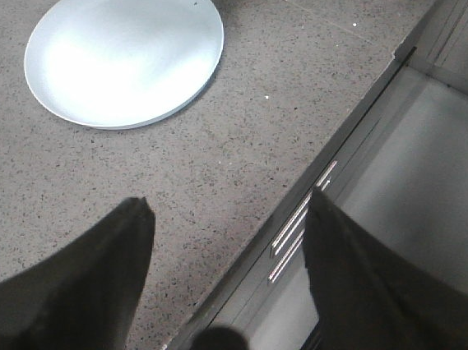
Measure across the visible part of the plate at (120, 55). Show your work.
Physical size ≈ 18.2 cm
Edges: (27, 44), (217, 65)
Size in pixels = √((217 − 27)² + (65 − 44)²) = 191 px
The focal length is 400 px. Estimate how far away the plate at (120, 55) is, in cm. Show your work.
Depth = focal length × physical size ÷ size in pixels = 400 × 18.2 ÷ 191 = 38.1 cm
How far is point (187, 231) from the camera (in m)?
0.302
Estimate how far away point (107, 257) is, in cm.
8.7
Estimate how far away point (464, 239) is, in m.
1.106
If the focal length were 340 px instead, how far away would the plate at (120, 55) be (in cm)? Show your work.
Depth = focal length × physical size ÷ size in pixels = 340 × 18.2 ÷ 191 = 32.4 cm
